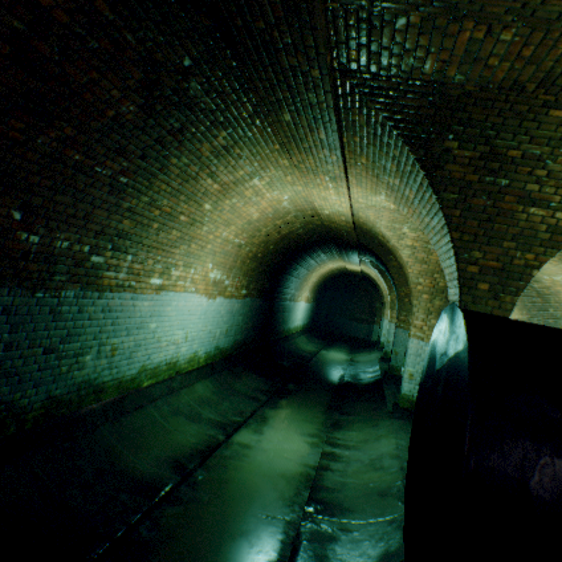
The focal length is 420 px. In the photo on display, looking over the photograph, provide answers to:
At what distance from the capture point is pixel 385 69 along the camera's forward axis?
3503mm

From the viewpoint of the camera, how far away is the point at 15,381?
4752mm

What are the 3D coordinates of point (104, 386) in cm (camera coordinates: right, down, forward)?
(-249, 147, 640)

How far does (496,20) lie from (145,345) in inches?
257

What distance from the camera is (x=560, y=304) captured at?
12185mm

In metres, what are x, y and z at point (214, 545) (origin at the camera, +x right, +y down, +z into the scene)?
(-0.69, 2.80, 4.84)

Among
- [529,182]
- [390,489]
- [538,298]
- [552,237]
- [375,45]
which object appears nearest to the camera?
[375,45]

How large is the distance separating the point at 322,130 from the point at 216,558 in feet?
15.6

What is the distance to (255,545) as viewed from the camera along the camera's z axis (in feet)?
16.3

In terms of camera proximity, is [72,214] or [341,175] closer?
[72,214]

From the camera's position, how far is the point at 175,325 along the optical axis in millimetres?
8217

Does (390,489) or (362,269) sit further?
(362,269)

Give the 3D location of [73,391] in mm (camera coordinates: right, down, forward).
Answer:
(-2613, 1382, 5751)

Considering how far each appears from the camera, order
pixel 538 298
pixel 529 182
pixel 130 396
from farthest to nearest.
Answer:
1. pixel 538 298
2. pixel 130 396
3. pixel 529 182

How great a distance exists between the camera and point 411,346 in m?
9.96

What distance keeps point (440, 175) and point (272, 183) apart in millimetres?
3868

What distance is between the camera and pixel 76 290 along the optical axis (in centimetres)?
528

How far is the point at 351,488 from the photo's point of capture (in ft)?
21.0

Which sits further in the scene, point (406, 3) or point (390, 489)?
point (390, 489)

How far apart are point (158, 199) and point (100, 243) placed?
105 cm

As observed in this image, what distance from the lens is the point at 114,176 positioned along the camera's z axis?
197 inches

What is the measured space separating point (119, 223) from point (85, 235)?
1.89 feet

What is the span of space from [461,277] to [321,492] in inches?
142
